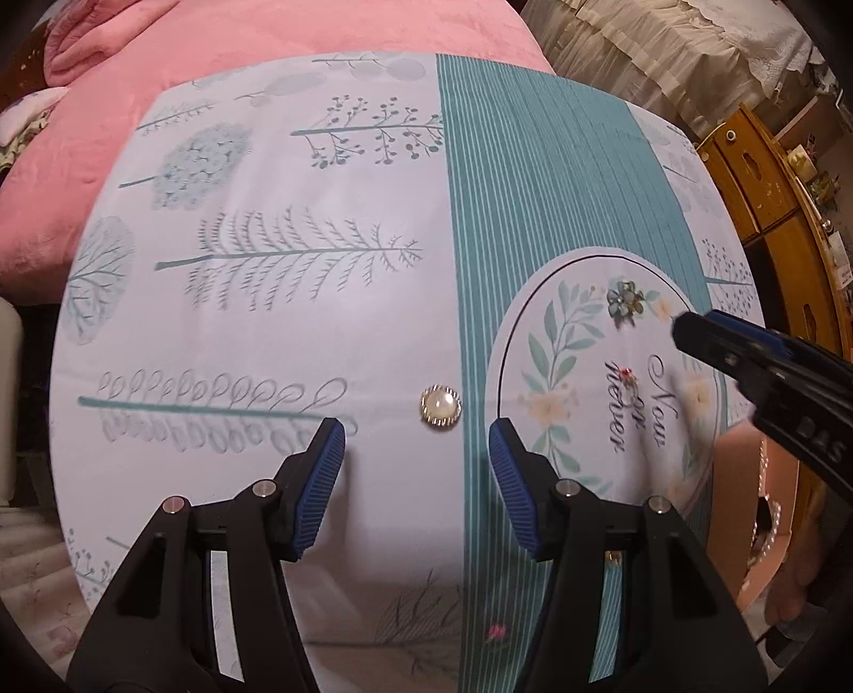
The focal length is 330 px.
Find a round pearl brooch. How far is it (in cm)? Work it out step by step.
Pixel: (441, 406)
Endpoints: (440, 385), (440, 428)
Span in pixels = 428 - 385 = 43 px
Real span: about 2.0 cm
Depth = focal length * real span / span in pixels = 330 * 2.0 / 43 = 15.3 cm
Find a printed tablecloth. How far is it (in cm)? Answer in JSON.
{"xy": [266, 319], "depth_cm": 15.3}
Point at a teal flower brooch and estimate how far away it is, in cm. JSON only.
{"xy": [627, 302], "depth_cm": 18.1}
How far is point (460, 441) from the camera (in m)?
0.149
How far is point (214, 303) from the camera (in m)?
0.151
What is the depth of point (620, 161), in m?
0.220
